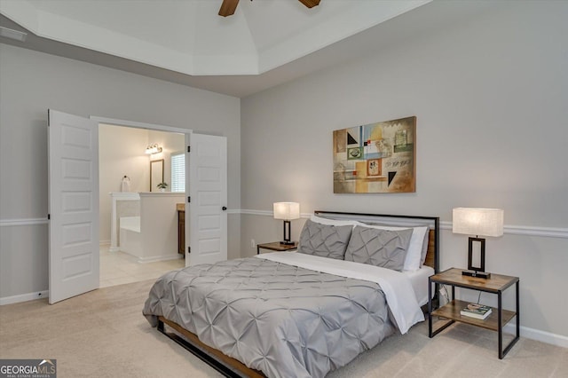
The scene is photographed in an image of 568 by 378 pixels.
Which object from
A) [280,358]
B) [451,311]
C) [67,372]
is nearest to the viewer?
[280,358]

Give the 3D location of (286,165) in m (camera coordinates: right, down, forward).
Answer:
(0.03, -0.35, 5.11)

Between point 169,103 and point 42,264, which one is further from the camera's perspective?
point 169,103

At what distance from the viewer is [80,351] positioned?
8.65ft

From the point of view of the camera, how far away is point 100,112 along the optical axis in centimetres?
443

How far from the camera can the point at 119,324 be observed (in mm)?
3189

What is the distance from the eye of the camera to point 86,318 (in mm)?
3352

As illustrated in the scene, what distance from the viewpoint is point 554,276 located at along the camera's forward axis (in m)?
2.76

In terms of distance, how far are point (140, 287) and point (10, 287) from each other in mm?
1362

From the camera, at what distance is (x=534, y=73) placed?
2857mm

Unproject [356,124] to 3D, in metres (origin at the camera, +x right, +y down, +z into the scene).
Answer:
(0.88, -0.79, 4.16)

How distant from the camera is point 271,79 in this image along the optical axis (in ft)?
16.2

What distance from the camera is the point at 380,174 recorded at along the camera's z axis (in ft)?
12.7

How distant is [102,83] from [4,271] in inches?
98.0

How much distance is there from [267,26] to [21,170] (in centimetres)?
334

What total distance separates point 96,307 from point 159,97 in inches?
115

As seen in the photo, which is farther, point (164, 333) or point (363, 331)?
point (164, 333)

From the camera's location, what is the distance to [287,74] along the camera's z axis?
4762mm

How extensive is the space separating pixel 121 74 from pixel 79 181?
1559 mm

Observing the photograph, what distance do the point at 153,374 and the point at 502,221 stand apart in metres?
2.90

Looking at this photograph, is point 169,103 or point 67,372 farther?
point 169,103

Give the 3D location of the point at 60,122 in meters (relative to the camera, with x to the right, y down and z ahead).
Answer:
(-2.53, -0.75, 3.86)

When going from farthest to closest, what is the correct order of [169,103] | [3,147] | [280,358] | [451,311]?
[169,103] → [3,147] → [451,311] → [280,358]
